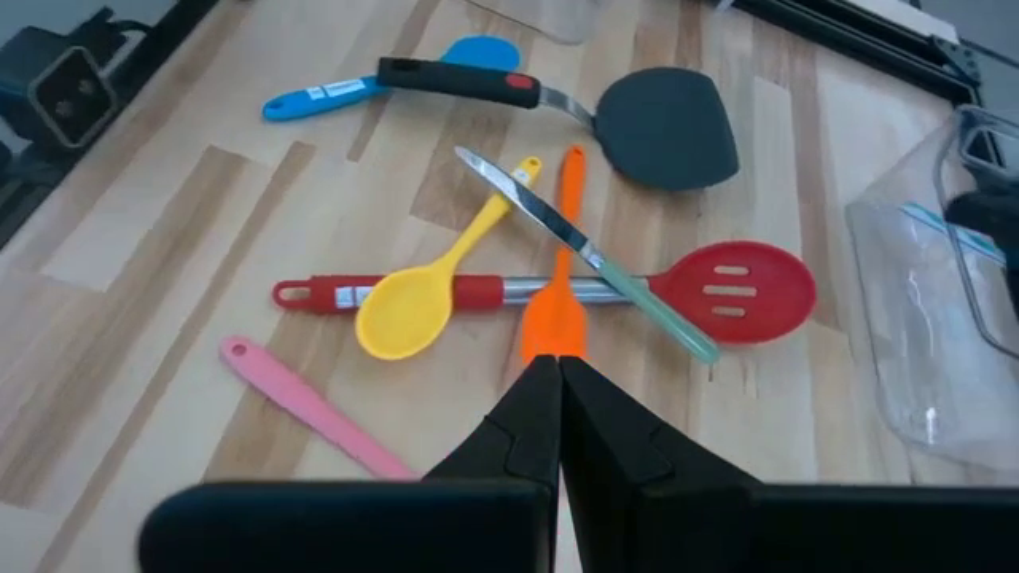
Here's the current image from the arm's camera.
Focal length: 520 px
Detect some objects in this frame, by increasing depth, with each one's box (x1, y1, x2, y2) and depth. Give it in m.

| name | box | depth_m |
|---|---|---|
| black camera | [0, 27, 118, 150] | 0.269 |
| pink utensil | [220, 336, 420, 481] | 0.271 |
| yellow spoon | [355, 156, 541, 360] | 0.282 |
| orange spatula | [521, 145, 586, 364] | 0.303 |
| red slotted spoon | [272, 240, 817, 344] | 0.366 |
| blue spoon | [263, 35, 521, 121] | 0.410 |
| black spatula | [377, 57, 739, 191] | 0.419 |
| clear plastic container | [847, 107, 1019, 471] | 0.437 |

